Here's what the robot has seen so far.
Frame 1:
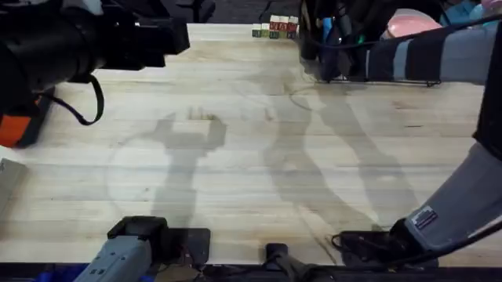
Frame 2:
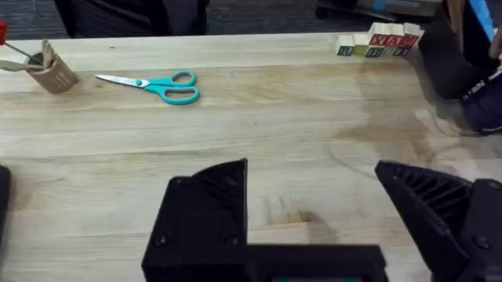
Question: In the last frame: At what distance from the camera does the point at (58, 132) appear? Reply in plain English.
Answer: About 51.5 cm.

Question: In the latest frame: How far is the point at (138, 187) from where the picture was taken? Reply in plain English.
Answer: 47.8 cm or so.

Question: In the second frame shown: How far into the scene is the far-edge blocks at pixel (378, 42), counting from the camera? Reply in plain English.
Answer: Approximately 57.7 cm.

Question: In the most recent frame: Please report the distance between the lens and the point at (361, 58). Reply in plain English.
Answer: Somewhere near 60.7 cm.

